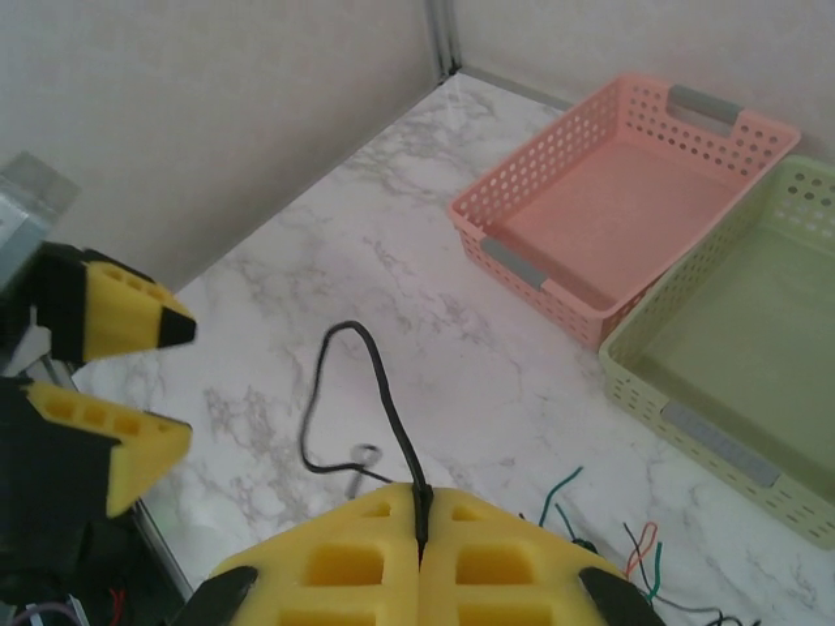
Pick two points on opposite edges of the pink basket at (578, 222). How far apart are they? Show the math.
Actual size ≈ 29.6 cm
Edges: (511, 288), (702, 92)
Size in pixels = sqrt((702 - 511)^2 + (288 - 92)^2) = 274 px
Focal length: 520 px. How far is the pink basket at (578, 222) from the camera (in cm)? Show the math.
Depth = focal length * actual size / size in pixels = 520 * 29.6 / 274 = 56.2 cm
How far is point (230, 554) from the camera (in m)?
0.466
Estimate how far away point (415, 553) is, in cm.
6.7
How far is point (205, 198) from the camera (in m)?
0.695
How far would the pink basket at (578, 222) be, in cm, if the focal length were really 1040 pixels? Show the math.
Depth = focal length * actual size / size in pixels = 1040 * 29.6 / 274 = 112.4 cm
